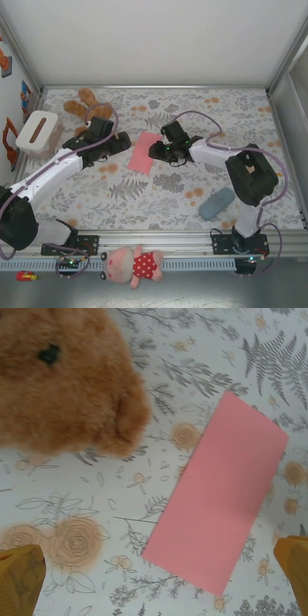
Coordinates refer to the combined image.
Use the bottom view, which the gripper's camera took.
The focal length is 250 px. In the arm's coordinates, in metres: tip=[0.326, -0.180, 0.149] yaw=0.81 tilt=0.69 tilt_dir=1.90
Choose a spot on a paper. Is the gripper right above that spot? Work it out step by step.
Paper: pixel (217, 500)
Going straight down, the gripper lands at: (109, 526)
Offset right in the picture ≈ 0.111 m
Offset up in the picture ≈ 0.021 m
Picture right, in the arm's axes = (cos(yaw), sin(yaw)) = (cos(0.81), sin(0.81)) = (0.689, 0.724)
Picture up, in the arm's axes = (-sin(yaw), cos(yaw)) = (-0.724, 0.689)
Move = offset right * picture right + offset up * picture up = 0.111 * (0.689, 0.724) + 0.021 * (-0.724, 0.689) = (0.061, 0.095) m
Goal = tip + move = (0.326, -0.180) + (0.061, 0.095) = (0.387, -0.085) m
Length of the move = sqrt(0.061^2 + 0.095^2) = 0.113 m
Lined up (within 0.02 m)? 0.113 >= 0.02, so no
